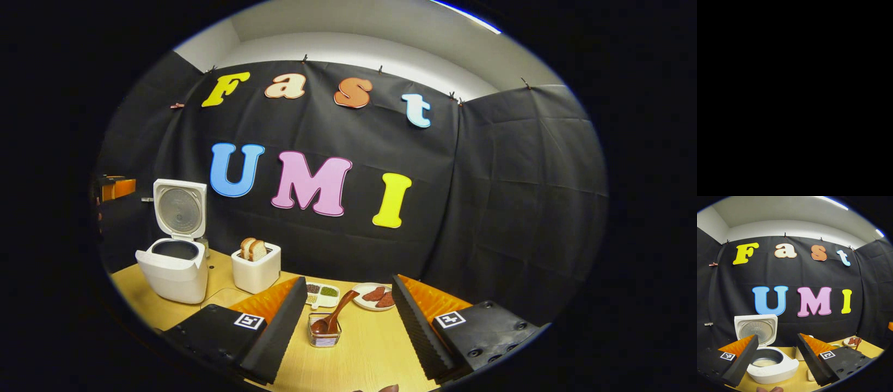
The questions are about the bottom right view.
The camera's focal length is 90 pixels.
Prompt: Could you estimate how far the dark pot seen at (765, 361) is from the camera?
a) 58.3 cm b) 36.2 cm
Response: b

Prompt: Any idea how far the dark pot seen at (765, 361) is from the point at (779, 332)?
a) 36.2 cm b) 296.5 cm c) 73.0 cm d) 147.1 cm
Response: a

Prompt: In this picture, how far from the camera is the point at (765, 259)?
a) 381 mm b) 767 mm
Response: b

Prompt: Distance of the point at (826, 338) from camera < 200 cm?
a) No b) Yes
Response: b

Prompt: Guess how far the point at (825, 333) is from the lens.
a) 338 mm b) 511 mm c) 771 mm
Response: c

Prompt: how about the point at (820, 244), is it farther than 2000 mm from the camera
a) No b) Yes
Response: a

